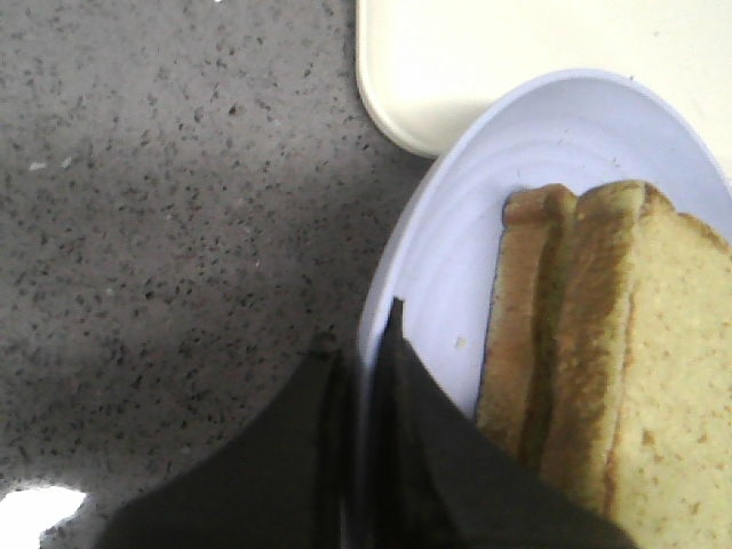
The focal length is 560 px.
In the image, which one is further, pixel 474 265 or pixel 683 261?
pixel 474 265

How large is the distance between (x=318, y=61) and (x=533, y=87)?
3.85 inches

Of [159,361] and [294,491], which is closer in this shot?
[294,491]

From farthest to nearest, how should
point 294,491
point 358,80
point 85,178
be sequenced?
point 358,80 > point 85,178 > point 294,491

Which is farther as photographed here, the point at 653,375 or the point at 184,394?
the point at 184,394

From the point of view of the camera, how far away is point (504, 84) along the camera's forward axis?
0.249 metres

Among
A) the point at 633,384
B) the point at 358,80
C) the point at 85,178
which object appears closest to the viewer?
the point at 633,384

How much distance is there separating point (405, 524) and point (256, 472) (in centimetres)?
1.9

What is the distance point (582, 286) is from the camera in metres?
0.162

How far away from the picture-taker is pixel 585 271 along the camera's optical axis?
0.163 metres

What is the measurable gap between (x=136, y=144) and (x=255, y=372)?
3.45 inches

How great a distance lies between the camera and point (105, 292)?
0.181 metres

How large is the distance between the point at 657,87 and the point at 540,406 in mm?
195

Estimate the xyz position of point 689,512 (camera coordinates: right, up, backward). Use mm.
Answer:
(82, -67, -144)

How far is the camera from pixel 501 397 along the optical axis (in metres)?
0.176

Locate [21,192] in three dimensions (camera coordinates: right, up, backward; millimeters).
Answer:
(-109, 18, -178)

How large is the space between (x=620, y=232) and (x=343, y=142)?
0.352 ft

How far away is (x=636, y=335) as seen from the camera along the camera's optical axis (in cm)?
14.7

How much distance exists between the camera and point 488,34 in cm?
25.1

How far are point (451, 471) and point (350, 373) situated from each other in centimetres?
4.6

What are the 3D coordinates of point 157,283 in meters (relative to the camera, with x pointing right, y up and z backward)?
(-0.069, -0.011, -0.186)

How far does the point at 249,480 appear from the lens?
6.6 cm

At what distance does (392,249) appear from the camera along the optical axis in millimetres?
122
